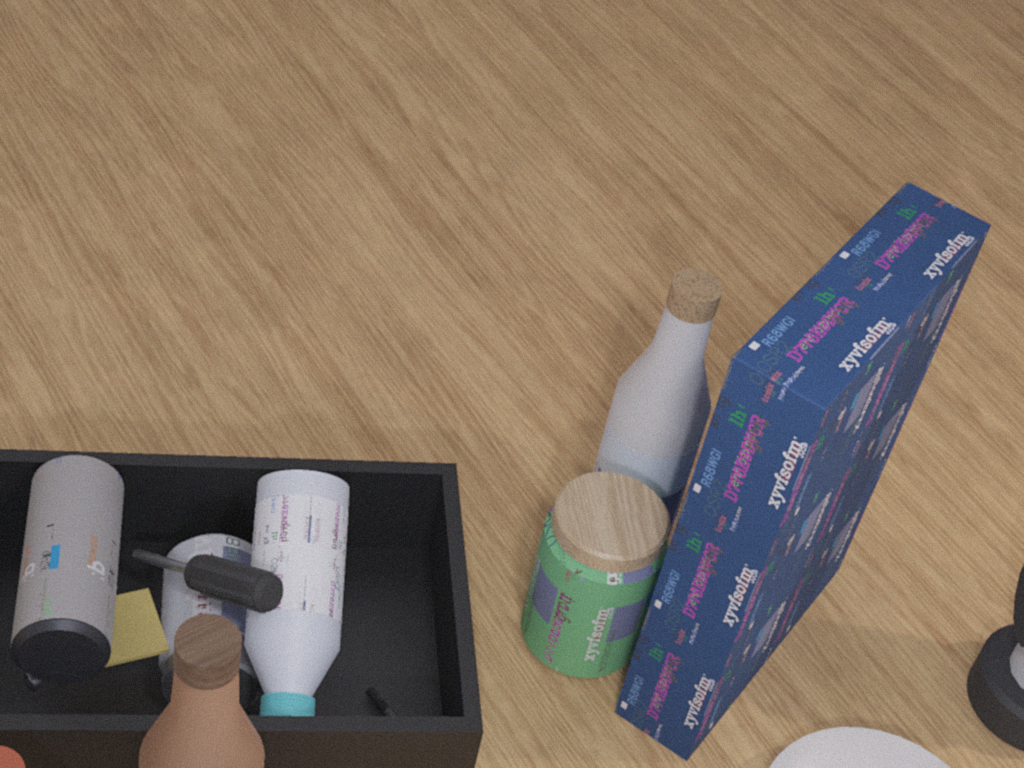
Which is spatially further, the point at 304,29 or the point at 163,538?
the point at 304,29

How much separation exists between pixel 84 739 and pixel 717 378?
0.569m

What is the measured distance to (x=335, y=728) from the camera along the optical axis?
944 mm

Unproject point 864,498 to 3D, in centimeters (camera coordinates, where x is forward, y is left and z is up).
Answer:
(110.8, -22.4, -7.3)

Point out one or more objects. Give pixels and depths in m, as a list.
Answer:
- bottle (665, 395): 1.045 m

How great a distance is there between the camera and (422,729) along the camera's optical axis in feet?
3.122

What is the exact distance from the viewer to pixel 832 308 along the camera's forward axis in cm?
89.8

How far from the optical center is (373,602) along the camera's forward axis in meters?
1.100

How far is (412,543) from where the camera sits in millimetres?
1133

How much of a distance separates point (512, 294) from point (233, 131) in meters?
0.282

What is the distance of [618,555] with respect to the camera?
1005mm

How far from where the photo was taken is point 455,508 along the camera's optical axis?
1.070 meters

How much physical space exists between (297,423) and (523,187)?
33.5cm

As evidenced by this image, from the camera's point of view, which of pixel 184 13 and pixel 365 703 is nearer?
pixel 365 703

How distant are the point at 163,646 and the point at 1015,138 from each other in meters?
0.967

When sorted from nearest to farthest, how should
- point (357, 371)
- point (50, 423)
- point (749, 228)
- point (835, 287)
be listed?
point (835, 287), point (50, 423), point (357, 371), point (749, 228)

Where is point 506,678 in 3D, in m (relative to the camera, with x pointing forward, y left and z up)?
(1.077, 0.003, -0.182)

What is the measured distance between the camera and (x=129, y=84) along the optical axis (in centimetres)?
145.0
